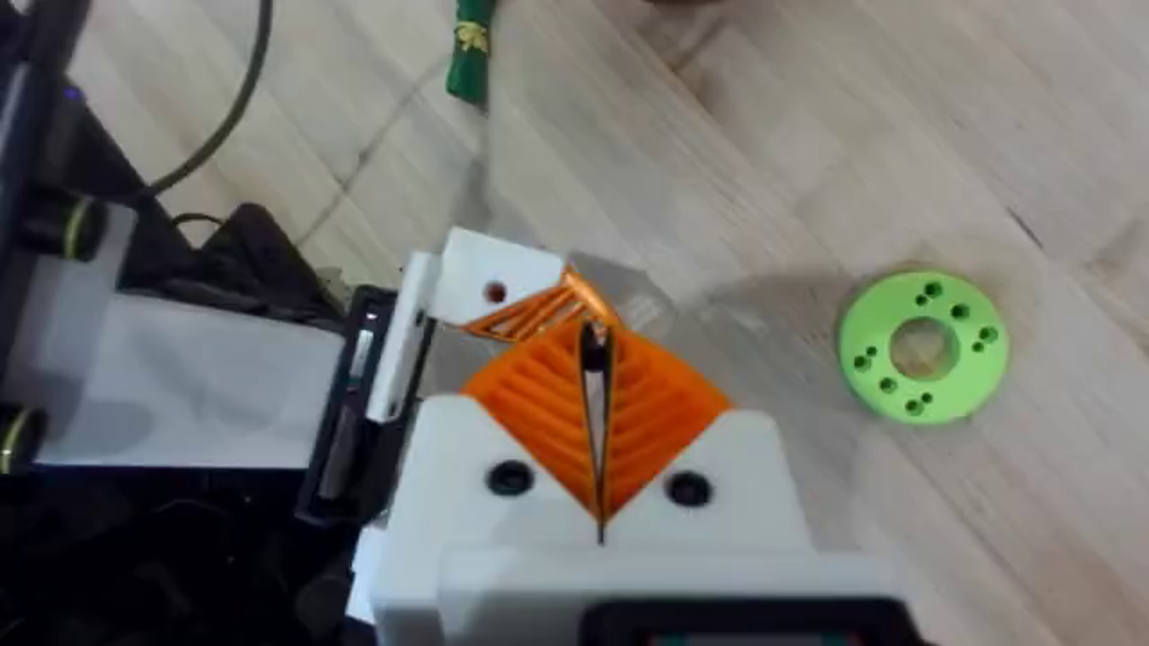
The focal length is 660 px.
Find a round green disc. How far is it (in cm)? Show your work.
Pixel: (939, 397)
Edges: (923, 271), (923, 422)
Apparent size = 422 - 271 = 151 px
Actual size ≈ 8.7 cm
Depth = focal length · actual size / apparent size = 660 · 8.7 / 151 = 38.0 cm
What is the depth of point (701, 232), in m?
0.42
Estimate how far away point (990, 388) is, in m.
0.37
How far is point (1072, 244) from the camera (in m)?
0.38
